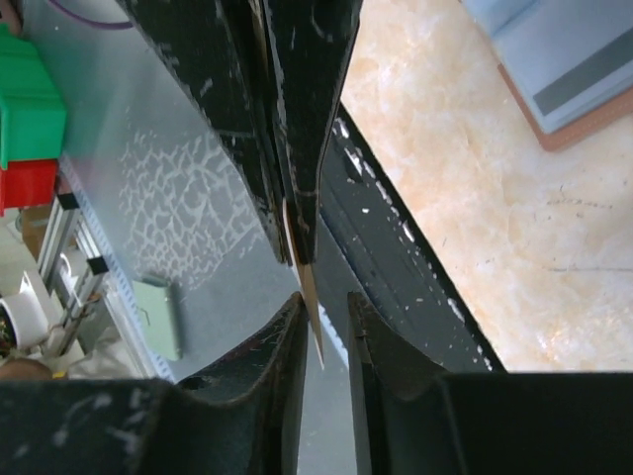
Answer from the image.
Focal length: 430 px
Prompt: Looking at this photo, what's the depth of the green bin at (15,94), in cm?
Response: I'd say 60.5 cm.

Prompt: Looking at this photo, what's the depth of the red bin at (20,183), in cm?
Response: I'd say 70.4 cm.

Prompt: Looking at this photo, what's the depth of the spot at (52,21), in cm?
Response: I'd say 61.6 cm.

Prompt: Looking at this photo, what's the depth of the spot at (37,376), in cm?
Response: I'd say 85.1 cm.

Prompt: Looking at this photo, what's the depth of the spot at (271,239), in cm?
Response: I'd say 12.5 cm.

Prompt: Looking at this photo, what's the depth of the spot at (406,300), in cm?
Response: I'd say 32.0 cm.

